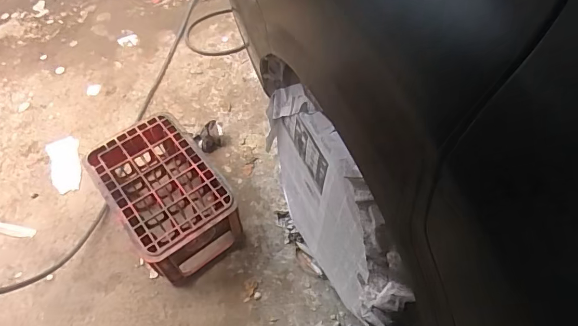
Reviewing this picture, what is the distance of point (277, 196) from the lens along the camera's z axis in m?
1.259

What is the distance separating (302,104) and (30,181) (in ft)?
3.445

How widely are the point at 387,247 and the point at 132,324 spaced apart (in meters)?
0.804

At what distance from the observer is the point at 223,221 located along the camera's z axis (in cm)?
97.6

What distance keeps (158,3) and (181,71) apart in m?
0.437

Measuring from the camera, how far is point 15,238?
1.180 m

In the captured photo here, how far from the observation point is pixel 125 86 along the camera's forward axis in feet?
5.013

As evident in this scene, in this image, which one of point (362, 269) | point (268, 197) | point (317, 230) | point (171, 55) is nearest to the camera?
point (362, 269)

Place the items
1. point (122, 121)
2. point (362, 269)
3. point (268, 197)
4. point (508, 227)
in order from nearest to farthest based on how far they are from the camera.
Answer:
point (508, 227)
point (362, 269)
point (268, 197)
point (122, 121)

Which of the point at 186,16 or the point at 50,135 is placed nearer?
the point at 50,135

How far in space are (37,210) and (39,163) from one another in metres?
0.188

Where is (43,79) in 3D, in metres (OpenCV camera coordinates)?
(-0.974, -0.331, 1.530)

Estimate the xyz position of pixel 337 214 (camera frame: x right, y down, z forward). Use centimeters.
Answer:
(9.6, 10.4, 77.2)

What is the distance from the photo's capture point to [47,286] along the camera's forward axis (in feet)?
3.623

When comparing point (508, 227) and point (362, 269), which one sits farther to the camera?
point (362, 269)

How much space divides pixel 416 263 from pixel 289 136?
449 mm

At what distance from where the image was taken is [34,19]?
1.718m

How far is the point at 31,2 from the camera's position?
1.802m

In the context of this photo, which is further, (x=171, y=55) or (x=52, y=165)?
(x=171, y=55)

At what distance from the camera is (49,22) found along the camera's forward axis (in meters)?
1.715

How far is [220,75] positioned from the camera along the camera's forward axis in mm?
1534

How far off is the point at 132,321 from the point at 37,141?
77.5 cm

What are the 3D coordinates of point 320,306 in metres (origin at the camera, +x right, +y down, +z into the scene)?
(0.091, 0.407, 1.093)
